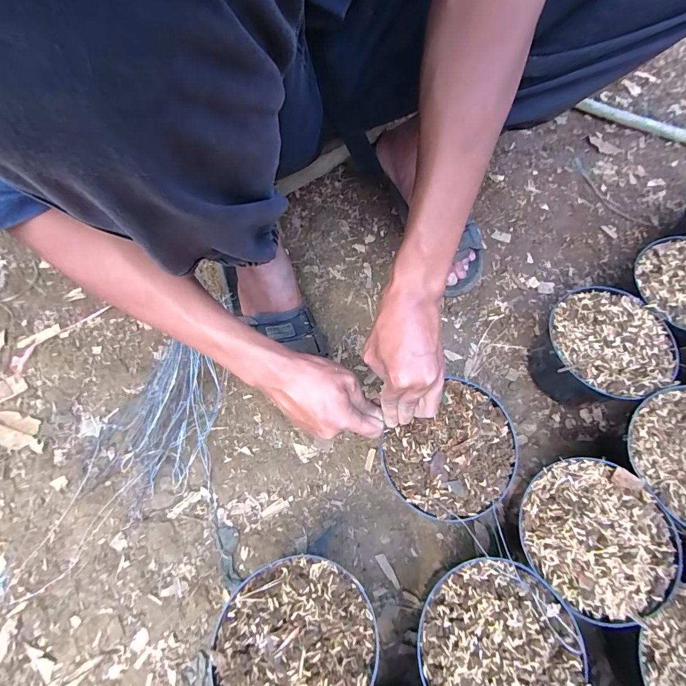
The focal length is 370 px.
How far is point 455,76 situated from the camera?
0.899 ft

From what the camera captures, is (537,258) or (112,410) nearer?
(112,410)

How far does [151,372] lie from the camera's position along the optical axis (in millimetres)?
552

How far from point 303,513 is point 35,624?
0.316m

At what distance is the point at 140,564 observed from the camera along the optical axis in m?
0.454

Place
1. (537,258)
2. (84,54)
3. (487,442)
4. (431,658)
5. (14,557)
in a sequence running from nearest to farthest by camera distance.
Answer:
(84,54) < (431,658) < (487,442) < (14,557) < (537,258)

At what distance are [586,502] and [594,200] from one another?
54.2 cm

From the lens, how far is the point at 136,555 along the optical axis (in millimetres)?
457

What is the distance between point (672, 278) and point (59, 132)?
616mm

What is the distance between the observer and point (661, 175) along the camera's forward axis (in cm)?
66.1

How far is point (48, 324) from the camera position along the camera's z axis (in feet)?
1.955

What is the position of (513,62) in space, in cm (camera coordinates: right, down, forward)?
(12.4, -20.3, 26.5)

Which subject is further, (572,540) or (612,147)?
(612,147)

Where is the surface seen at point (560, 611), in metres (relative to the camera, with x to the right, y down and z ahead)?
(0.204, 0.250, 0.338)

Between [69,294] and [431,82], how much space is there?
0.616m

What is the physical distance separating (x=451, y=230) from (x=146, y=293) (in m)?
0.281

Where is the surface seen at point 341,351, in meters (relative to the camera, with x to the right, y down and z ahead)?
(0.000, 0.013, 0.561)

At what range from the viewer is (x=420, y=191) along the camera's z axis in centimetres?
32.3

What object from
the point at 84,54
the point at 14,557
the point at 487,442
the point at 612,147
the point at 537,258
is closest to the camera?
the point at 84,54

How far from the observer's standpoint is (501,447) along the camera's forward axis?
0.400 m

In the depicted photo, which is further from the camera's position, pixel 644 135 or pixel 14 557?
pixel 644 135

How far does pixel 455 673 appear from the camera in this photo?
0.321 meters

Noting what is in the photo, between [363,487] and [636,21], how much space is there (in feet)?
1.893
